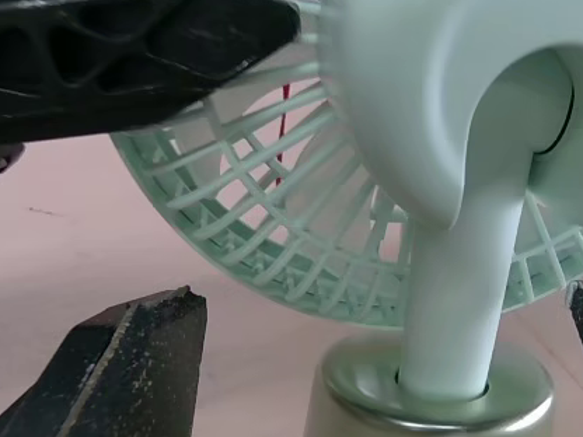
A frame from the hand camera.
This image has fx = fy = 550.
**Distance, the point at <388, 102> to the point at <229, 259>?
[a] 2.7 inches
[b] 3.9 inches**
a

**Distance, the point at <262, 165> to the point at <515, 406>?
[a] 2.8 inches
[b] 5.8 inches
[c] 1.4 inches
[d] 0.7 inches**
a

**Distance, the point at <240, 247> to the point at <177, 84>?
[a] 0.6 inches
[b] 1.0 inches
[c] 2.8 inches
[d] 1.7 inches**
d

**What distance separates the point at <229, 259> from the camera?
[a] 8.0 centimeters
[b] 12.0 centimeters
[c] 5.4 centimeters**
b

